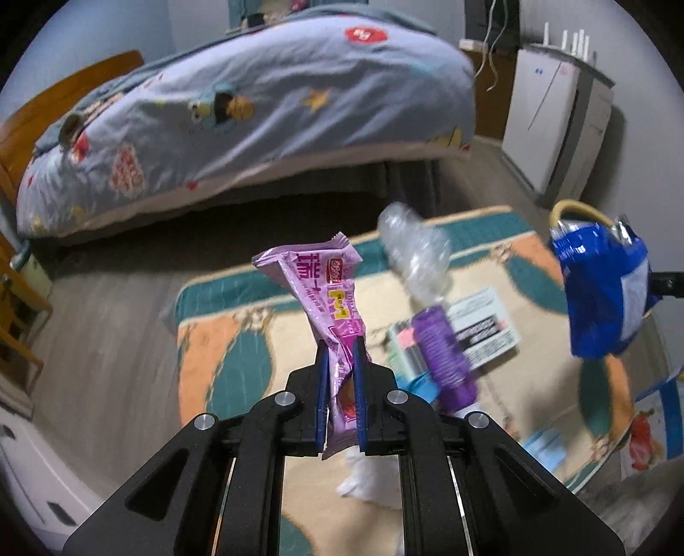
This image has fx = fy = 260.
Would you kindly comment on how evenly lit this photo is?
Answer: The lighting is uneven, with deep shadow beneath the bed and dark corners around the frame.
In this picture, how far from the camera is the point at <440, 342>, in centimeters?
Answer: 19.8
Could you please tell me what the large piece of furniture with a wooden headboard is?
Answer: A bed
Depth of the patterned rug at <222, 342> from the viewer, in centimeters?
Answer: 26.0
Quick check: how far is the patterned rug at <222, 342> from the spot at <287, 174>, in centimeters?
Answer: 34.1
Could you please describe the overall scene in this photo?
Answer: The photo looks down into a bedroom with a bed along the back and a grey floor. In the foreground, a black gripper is at a pink wrapper, above a patterned surface scattered with packaging and other small items. A second gripper on the right is at a shiny blue package.
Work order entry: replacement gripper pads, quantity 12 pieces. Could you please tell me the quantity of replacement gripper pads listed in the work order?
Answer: The work order lists 12 pieces.
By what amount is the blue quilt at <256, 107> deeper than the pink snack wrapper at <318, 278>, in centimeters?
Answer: 25.1
